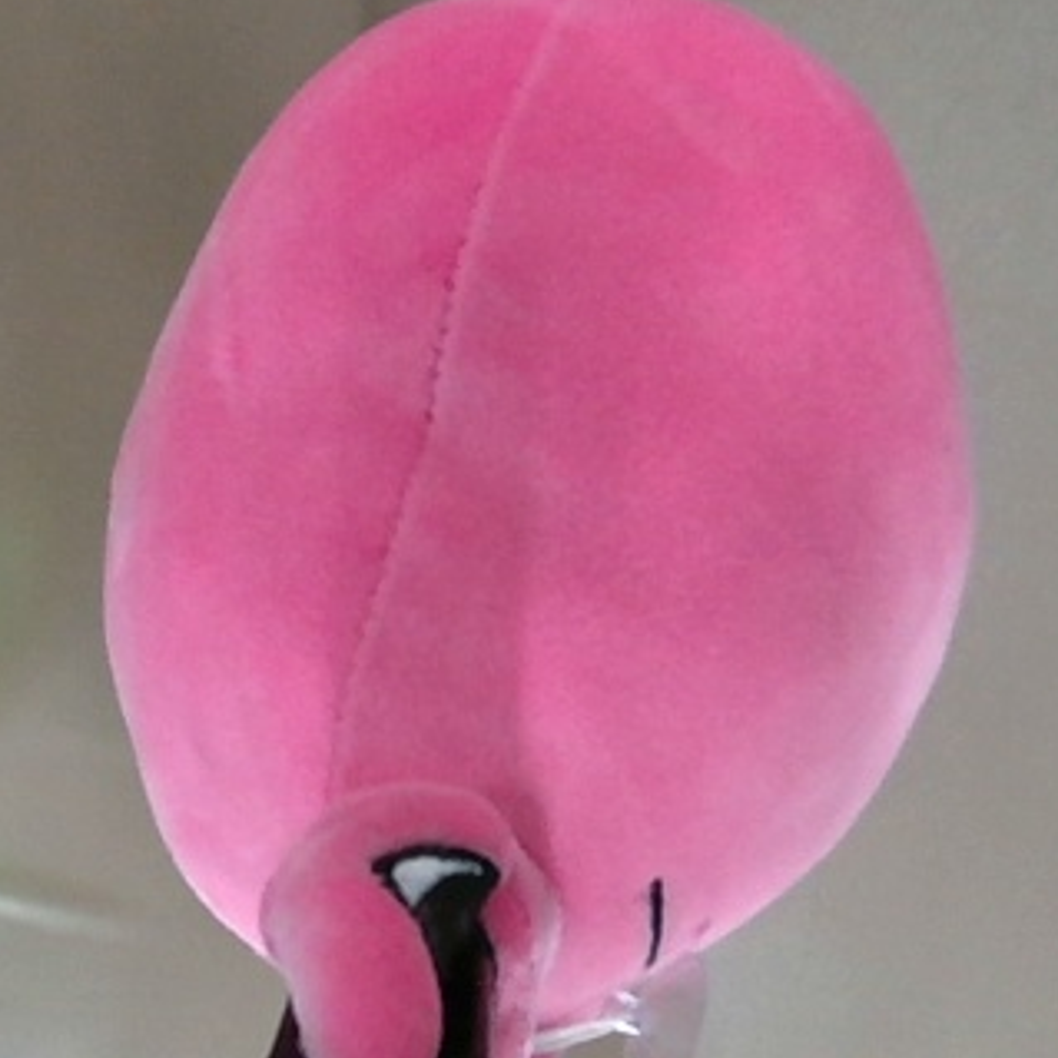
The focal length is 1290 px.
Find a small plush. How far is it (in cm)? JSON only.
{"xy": [542, 492], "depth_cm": 16.2}
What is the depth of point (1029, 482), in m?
0.59
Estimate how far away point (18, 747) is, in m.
0.92
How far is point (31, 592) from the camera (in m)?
0.80
